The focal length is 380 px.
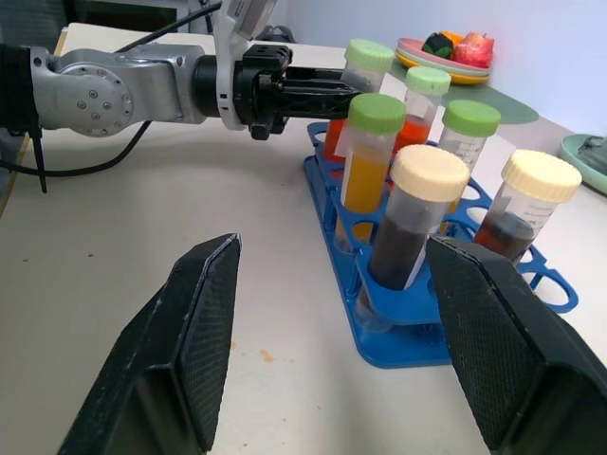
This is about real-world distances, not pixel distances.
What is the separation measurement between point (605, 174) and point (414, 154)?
42.0 cm

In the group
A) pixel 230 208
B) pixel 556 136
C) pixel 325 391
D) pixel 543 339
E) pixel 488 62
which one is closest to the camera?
pixel 543 339

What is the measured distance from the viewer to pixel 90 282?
0.773ft

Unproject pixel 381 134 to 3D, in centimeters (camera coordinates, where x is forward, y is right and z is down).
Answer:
(22.4, 5.0, -5.4)

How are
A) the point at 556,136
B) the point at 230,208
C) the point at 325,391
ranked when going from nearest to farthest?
1. the point at 325,391
2. the point at 230,208
3. the point at 556,136

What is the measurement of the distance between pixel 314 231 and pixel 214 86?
0.137 metres

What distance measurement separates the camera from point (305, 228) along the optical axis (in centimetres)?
30.9

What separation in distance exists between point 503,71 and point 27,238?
0.823m

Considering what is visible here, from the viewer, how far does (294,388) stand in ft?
0.654

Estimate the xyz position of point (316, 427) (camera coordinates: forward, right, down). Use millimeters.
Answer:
(185, 10, 100)

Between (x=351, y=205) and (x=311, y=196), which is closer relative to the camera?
(x=351, y=205)

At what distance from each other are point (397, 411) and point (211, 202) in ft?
0.689

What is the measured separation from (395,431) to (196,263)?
16.3 cm

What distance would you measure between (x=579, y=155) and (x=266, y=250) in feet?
1.566

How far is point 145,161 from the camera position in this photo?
0.349 m

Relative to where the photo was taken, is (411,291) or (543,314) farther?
(411,291)

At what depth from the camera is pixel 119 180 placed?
320 mm

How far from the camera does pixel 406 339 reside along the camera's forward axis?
9.04 inches

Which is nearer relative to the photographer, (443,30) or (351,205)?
(351,205)

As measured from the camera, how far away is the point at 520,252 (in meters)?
0.218

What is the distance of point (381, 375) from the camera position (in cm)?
21.3

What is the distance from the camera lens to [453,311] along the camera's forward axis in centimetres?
8.4

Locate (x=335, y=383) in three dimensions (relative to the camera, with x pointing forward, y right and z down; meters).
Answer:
(0.205, 0.021, 0.087)
